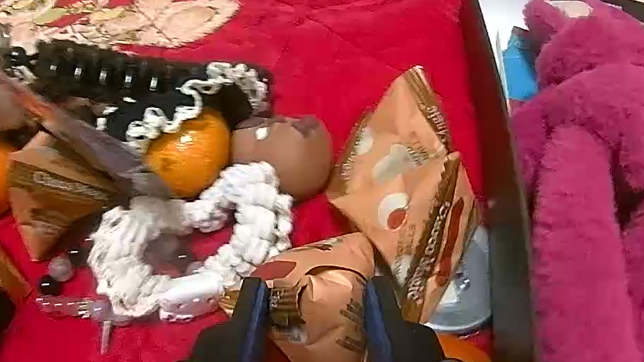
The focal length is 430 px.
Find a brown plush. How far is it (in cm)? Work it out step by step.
Location: (281, 144)
Edge pixels: (243, 123), (331, 173)
Apparent size = √((331 - 243)² + (173 - 123)²) = 101 px
Physical size ≈ 4.2 cm
Depth = focal length × physical size / apparent size = 430 × 4.2 / 101 = 17.9 cm
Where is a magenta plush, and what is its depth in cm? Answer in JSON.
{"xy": [610, 160], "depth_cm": 11.6}
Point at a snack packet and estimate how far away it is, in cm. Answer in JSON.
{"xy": [323, 327], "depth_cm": 11.5}
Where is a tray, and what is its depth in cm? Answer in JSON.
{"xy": [492, 152], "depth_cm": 16.7}
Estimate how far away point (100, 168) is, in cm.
15.1
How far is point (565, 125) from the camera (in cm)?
13.3
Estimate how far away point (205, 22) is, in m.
0.298
